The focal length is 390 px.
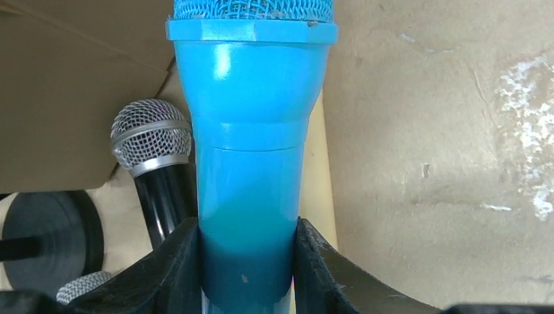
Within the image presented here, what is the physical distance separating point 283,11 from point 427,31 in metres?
0.145

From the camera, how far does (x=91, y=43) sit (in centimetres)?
20.6

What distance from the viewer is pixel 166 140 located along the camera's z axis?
0.759ft

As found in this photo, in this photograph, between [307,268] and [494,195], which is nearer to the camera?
[307,268]

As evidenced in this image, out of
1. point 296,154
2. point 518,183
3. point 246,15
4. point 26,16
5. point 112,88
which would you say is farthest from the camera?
point 112,88

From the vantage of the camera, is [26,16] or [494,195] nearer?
[26,16]

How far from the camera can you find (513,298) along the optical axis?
187mm

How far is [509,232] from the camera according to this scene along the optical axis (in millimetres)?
191

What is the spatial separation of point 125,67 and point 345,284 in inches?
7.93

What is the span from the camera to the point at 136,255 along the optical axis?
0.277 m

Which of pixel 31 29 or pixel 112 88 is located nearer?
pixel 31 29

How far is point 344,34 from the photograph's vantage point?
0.233m

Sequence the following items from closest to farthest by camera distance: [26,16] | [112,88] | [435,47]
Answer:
1. [26,16]
2. [435,47]
3. [112,88]

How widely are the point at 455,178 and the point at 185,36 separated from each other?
16.0 centimetres

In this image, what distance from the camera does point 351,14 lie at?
0.232 m

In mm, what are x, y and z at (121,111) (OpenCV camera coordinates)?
(-98, -28, 240)

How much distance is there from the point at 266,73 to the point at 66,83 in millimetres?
156

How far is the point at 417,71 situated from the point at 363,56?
0.031 m

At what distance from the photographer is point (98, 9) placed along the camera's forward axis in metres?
0.198

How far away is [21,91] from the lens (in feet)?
0.617

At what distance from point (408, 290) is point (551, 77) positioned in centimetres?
12.3

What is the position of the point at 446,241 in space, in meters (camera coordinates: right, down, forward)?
(0.086, 0.043, 0.201)

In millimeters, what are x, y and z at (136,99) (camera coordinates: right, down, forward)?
(-94, -39, 257)
